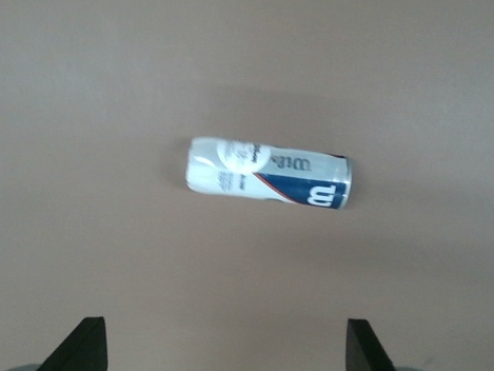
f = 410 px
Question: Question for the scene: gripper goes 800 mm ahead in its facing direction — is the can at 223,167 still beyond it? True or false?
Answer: False

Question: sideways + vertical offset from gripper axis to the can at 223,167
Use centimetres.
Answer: 2.6 to the left and 5.7 up

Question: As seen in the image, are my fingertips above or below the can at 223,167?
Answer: Below

